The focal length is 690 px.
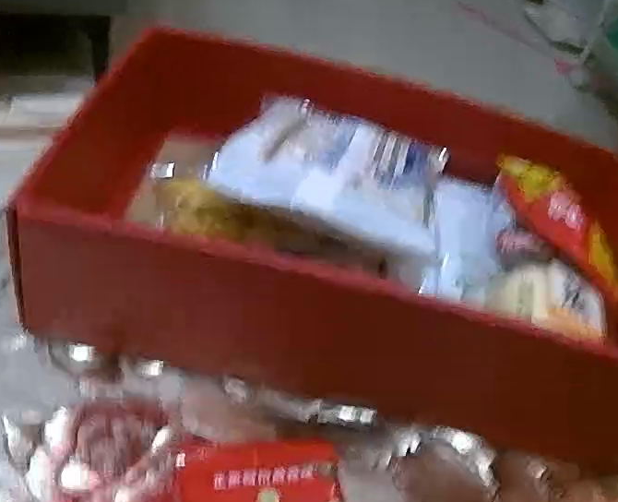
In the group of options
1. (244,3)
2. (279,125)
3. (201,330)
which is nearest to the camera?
(201,330)

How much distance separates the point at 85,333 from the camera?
268 mm

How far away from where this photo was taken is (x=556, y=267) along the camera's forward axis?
0.30 m

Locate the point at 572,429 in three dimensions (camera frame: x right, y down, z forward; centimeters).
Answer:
(11.3, 7.2, 27.2)

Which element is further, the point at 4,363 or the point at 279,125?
the point at 279,125

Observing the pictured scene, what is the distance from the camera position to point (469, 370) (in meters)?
0.26

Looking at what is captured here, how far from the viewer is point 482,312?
0.24 metres

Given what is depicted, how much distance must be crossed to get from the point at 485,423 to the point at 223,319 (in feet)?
0.39

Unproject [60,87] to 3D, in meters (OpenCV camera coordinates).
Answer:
(-0.362, -0.259, 0.965)

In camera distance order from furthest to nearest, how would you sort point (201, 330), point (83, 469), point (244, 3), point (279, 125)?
point (244, 3), point (279, 125), point (201, 330), point (83, 469)

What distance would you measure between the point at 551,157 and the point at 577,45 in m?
1.43

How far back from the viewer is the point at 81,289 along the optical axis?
25.3 centimetres

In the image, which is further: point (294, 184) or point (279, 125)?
point (279, 125)

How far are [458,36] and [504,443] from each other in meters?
1.34

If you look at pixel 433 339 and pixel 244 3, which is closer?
pixel 433 339

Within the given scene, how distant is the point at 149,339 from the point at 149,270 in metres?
0.04

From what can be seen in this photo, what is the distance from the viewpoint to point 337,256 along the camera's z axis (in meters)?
0.27

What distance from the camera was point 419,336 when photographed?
250 mm

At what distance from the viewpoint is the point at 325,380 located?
0.888 feet

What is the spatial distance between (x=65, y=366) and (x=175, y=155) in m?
0.17

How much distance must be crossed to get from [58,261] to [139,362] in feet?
0.19

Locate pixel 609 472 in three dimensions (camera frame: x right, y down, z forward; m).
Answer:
(0.143, 0.098, 0.289)

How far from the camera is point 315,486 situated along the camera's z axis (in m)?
0.23
